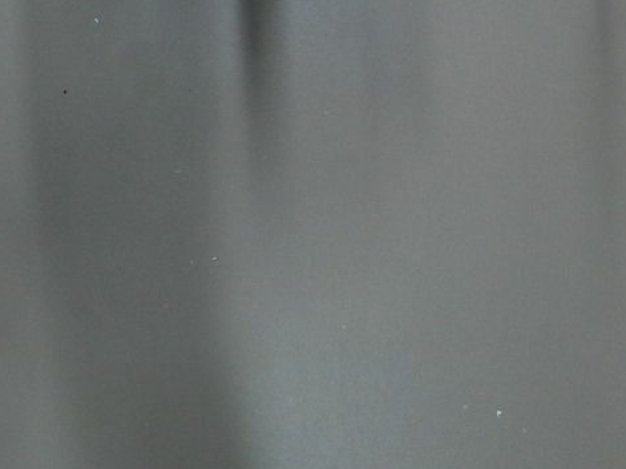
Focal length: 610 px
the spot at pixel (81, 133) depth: 0.337 metres
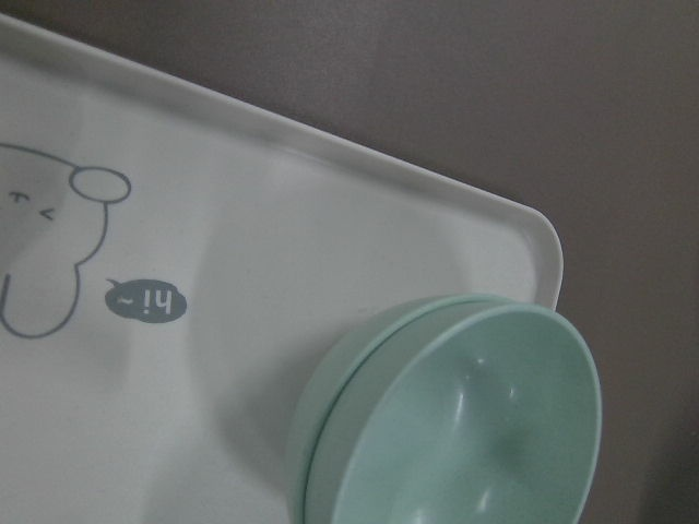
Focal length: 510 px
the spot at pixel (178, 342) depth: 0.195 metres
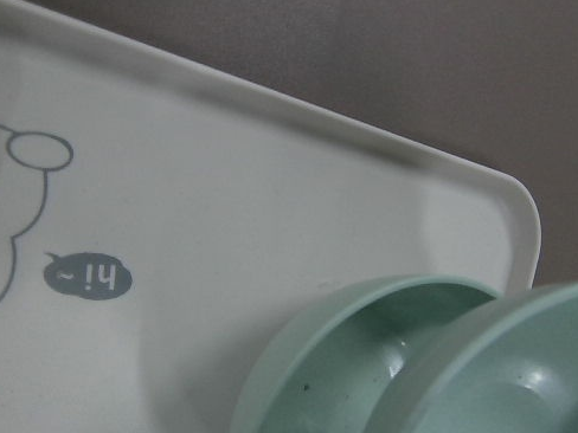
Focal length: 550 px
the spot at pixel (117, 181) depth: 0.192 metres
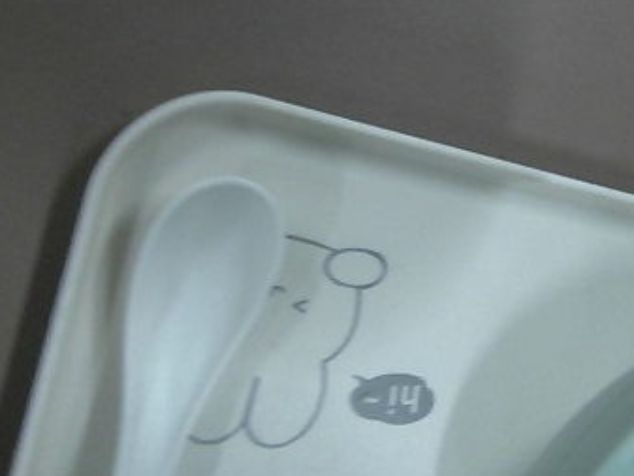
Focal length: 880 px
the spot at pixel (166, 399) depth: 0.235 metres
